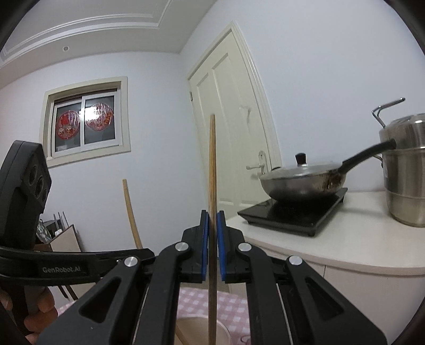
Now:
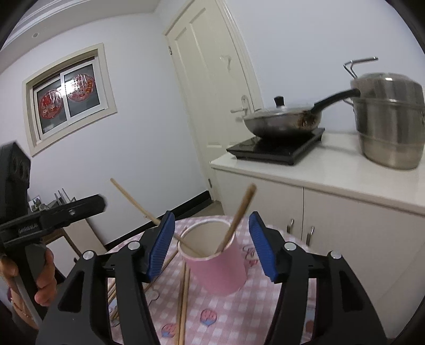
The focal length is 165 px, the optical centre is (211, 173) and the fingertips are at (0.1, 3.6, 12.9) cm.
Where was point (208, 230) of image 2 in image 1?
[196, 327]
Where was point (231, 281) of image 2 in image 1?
out of view
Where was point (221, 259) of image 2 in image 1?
out of view
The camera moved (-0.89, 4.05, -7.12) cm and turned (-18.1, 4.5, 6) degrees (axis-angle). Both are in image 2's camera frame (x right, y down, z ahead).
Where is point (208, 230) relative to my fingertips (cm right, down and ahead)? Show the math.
In image 1: (196, 327)
Lens distortion: too large to triangulate
Depth by eye ≈ 24.6 cm
Right of the camera ≈ -0.5 cm
Down from the camera ≈ 8.9 cm
Offset = (right, down, depth) − fingertips = (-0.5, 8.9, 24.6) − (0.1, 3.6, 12.9) = (-0.6, 5.3, 11.7) cm
Between the fingers? no
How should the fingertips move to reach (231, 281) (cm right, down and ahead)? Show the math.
In image 1: out of view, so can't triangulate
Depth by eye ≈ 20.1 cm
Right of the camera ≈ 2.9 cm
Down from the camera ≈ 15.7 cm
Offset = (right, down, depth) − fingertips = (2.9, 15.7, 20.1) − (0.1, 3.6, 12.9) = (2.8, 12.1, 7.2) cm
Between the fingers? no
